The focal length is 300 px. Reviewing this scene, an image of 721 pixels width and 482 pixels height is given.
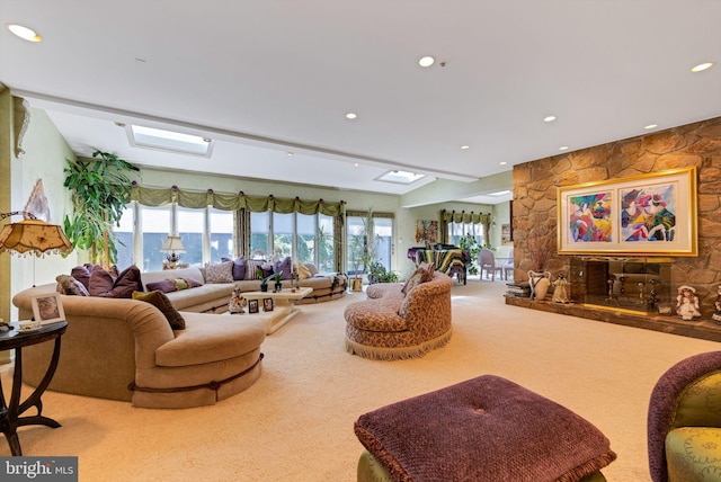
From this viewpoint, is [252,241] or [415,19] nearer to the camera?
[415,19]

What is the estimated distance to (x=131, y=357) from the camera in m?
2.23

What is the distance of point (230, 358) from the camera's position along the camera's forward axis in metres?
2.34

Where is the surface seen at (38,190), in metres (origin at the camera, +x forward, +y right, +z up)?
(3.65, -3.95, 0.62)

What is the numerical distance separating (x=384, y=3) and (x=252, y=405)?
2918 mm

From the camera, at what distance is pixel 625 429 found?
6.23 feet

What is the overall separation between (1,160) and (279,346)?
331 cm

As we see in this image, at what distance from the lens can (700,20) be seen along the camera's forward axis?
2.10 meters

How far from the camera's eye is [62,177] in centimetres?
464

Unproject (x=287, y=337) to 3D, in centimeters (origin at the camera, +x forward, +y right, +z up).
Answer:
(382, -93, -124)

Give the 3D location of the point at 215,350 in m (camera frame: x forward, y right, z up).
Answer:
(2.26, -1.10, -0.84)

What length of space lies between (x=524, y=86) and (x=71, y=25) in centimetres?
376

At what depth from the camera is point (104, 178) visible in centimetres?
514

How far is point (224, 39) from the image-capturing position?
2.25 metres

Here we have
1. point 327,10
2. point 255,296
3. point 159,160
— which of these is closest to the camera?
point 327,10

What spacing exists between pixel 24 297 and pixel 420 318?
11.5 ft

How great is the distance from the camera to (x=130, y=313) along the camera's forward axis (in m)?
2.20

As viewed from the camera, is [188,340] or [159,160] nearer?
[188,340]

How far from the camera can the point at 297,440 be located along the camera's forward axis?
1813 mm

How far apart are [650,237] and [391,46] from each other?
463 centimetres

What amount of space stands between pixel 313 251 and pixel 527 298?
16.7ft

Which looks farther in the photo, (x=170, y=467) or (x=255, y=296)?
(x=255, y=296)

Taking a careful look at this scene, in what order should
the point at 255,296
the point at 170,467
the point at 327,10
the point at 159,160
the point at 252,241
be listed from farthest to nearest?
the point at 252,241, the point at 159,160, the point at 255,296, the point at 327,10, the point at 170,467
